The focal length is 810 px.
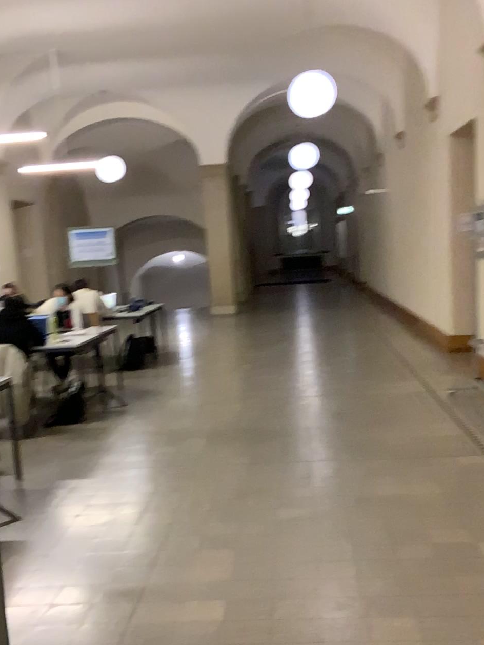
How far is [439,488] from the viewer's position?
15.8 feet

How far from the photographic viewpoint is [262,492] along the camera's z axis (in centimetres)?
492

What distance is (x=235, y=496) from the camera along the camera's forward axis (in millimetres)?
4880

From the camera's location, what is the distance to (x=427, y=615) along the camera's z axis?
3267 millimetres

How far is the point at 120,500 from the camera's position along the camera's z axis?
493cm

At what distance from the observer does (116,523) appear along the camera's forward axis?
456cm

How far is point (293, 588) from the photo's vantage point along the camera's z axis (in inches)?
141

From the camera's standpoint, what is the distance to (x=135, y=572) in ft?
12.7
